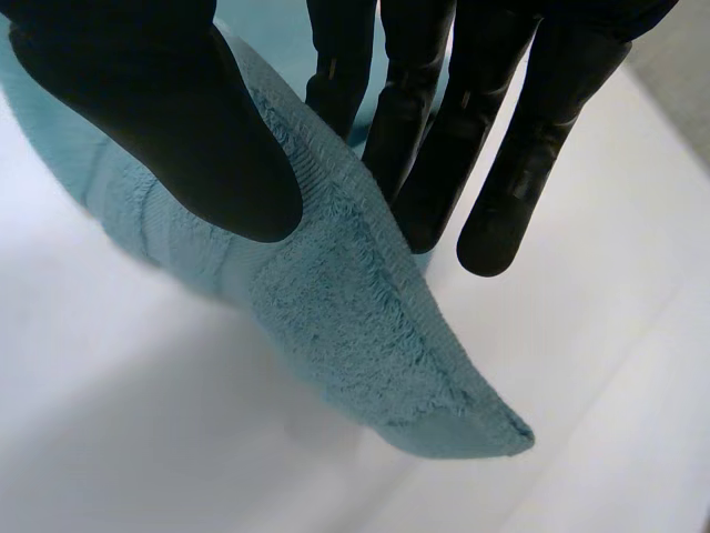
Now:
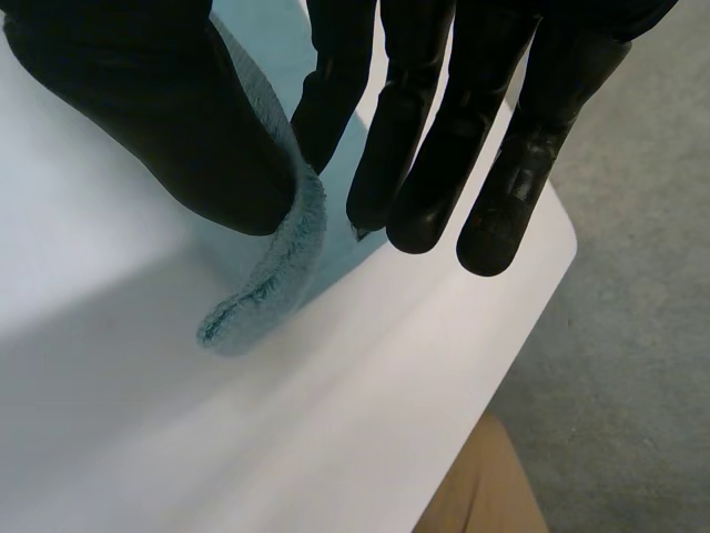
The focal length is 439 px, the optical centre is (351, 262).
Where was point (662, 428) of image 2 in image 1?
out of view
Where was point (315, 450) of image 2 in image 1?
out of view
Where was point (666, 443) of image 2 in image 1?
out of view
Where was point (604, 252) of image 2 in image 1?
out of view
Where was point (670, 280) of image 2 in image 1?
out of view
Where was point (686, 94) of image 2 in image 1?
out of view
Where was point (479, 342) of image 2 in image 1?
[686, 431]
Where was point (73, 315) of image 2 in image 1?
[255, 428]
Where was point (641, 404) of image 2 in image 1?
out of view
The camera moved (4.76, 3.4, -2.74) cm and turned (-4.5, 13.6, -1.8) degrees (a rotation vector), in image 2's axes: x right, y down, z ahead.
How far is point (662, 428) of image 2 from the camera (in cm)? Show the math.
In image 1: out of view, so can't triangulate
Depth ≈ 76.5 cm
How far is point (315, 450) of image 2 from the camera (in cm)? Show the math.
In image 1: out of view, so can't triangulate
Depth ≈ 30.1 cm
